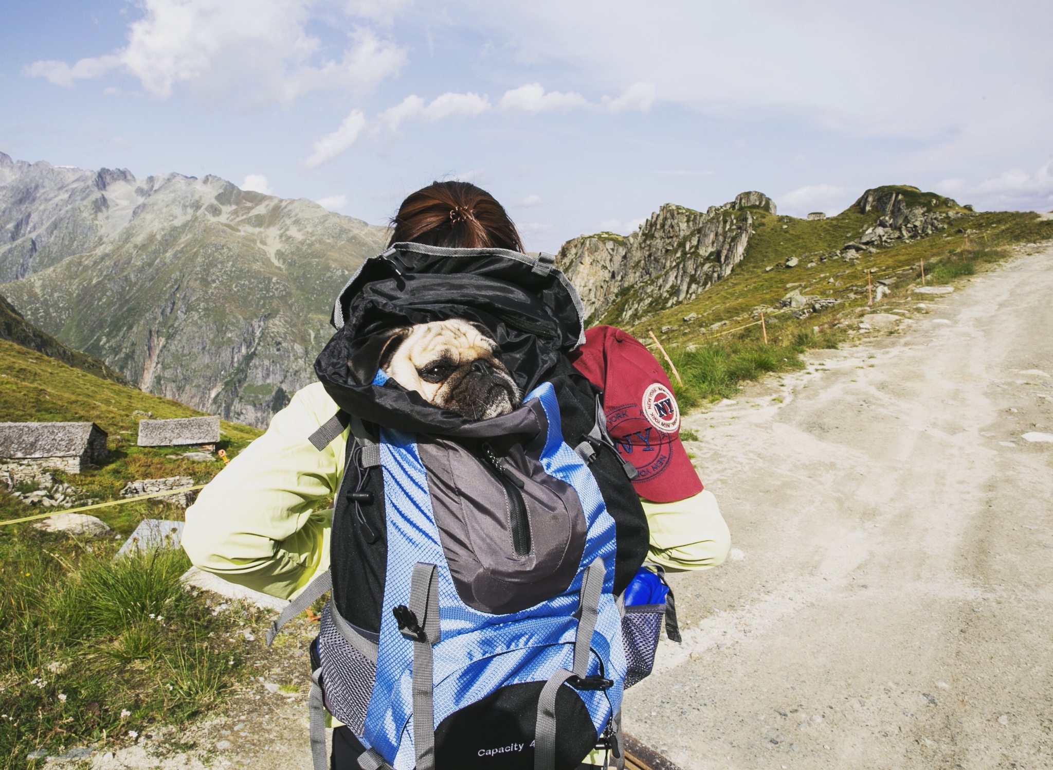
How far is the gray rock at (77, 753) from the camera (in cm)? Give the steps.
Edges: (57, 756), (91, 754)
Actual size ≈ 19.5 cm
Size in the image = √((91 − 57)² + (756 − 754)²) = 34 px
Focal length ≈ 550 px
Depth = focal length × actual size ÷ size in the image = 550 × 19.5 ÷ 34 = 315.4 cm
